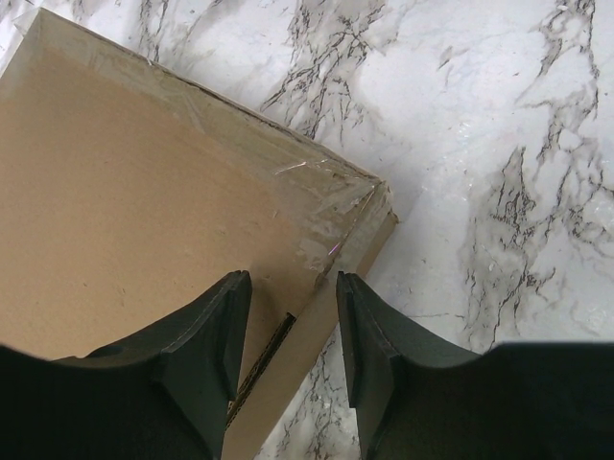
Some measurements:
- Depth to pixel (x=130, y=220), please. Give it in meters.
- Depth: 0.184 m.
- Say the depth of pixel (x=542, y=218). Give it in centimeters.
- Roughly 18.0 cm.
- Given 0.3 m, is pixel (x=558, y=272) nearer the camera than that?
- yes
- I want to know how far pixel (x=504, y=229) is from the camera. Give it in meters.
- It's about 0.185 m away.
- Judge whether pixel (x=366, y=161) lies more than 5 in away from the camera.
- yes
